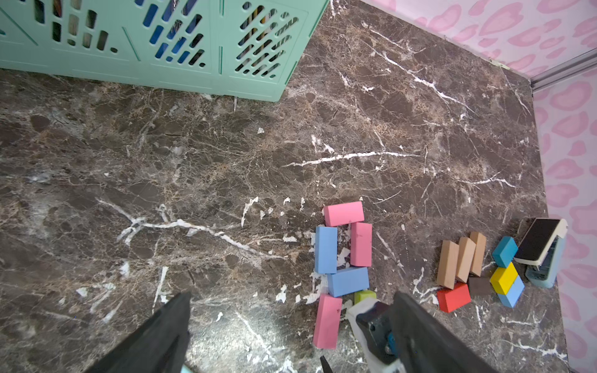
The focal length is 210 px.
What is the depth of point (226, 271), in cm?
26.3
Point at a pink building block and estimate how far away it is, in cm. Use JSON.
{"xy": [361, 229], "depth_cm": 31.8}
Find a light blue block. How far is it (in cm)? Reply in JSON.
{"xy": [508, 299], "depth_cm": 40.7}
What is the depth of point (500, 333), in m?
0.408
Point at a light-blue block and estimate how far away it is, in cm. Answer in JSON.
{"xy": [349, 281], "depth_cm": 29.9}
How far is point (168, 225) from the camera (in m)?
0.249
